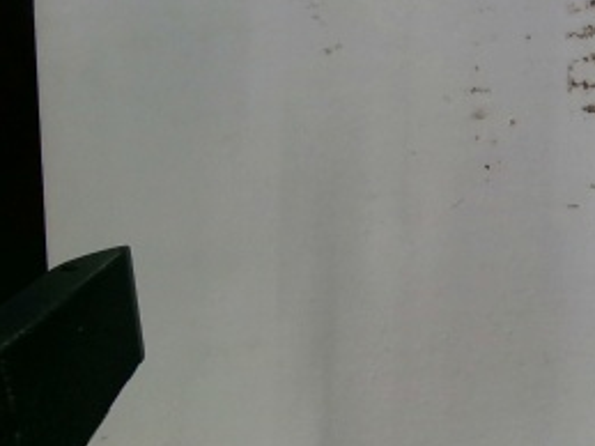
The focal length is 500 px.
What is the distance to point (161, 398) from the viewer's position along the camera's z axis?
0.216 meters

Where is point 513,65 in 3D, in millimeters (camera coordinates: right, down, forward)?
(92, -67, 207)

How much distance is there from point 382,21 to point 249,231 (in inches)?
4.10

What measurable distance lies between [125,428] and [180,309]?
0.186ft

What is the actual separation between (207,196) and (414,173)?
0.288ft

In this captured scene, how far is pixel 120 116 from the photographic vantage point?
0.215 m

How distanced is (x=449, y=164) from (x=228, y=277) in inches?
4.14

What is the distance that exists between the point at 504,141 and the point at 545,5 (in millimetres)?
60

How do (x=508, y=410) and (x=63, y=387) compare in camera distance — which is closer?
(x=63, y=387)

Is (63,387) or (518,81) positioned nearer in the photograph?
(63,387)

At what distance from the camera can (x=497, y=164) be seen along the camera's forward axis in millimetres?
208

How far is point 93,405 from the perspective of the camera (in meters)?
0.081

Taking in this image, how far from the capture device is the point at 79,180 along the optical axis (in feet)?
0.710

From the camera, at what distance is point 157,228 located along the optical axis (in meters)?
0.215

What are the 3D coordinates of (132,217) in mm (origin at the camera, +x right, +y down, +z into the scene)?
(-69, -2, 215)

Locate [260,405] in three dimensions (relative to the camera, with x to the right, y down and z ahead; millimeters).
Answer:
(-15, 78, 214)

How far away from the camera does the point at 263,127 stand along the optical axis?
21.2cm

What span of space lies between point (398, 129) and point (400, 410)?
4.74 inches

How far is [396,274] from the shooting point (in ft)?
0.691

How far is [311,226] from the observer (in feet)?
0.695

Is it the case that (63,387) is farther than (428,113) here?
No
